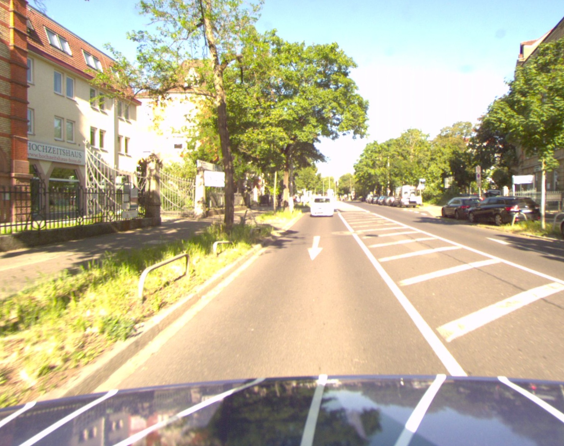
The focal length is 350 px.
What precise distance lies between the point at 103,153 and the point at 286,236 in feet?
70.6

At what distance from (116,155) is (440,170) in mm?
43869

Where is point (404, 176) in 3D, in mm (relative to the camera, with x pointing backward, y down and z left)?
(-46924, -6524, -17366)

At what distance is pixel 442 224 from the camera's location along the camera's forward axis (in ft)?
69.7

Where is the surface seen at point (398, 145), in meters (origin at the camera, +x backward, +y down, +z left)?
(-67.90, -15.70, -23.99)

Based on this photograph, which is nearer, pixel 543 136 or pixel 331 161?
pixel 543 136

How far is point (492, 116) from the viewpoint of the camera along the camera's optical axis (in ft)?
41.0

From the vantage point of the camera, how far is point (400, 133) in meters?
64.2

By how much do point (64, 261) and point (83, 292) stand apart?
3.37 meters

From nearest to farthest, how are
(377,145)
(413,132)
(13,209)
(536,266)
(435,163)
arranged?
(536,266) → (13,209) → (435,163) → (413,132) → (377,145)

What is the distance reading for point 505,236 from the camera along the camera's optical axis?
47.6ft

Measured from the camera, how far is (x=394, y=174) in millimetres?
55061

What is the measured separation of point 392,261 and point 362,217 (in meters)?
18.0

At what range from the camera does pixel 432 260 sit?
8880 millimetres

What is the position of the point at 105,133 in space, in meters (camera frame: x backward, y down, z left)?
(-29.82, -7.30, 13.92)

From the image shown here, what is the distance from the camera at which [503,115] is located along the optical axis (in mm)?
12415

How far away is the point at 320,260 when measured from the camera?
896 cm

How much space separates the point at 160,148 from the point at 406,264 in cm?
4488

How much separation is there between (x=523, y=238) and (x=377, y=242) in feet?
21.7

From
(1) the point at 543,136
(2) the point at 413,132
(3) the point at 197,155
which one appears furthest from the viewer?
(2) the point at 413,132

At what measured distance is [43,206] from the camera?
31.5 ft

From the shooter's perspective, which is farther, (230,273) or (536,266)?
(536,266)
